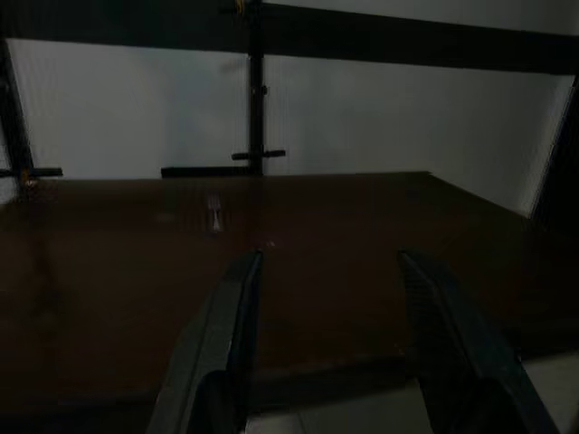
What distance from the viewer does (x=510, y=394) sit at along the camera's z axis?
6.3 centimetres

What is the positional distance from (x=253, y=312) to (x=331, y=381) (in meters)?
0.280

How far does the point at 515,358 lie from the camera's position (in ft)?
0.232

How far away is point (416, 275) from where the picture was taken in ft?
0.314

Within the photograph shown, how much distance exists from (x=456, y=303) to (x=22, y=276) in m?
0.496

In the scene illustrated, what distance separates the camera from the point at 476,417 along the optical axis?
70 mm

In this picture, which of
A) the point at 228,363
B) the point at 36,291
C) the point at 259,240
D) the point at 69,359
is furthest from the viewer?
the point at 259,240

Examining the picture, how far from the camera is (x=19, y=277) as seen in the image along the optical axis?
0.429m

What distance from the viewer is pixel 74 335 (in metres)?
0.342

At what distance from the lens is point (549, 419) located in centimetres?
6.0

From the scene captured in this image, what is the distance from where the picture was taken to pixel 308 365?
32.9 cm

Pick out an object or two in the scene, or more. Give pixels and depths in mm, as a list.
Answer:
- fork (214,213): 642 mm

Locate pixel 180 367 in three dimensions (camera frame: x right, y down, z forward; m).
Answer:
(-0.020, 0.028, 0.069)

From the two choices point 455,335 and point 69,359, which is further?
point 69,359

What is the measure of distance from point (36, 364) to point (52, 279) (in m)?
0.140

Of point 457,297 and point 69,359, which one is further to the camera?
point 69,359

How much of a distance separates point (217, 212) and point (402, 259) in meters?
0.562

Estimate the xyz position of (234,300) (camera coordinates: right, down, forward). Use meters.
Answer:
(-0.012, 0.019, 0.082)
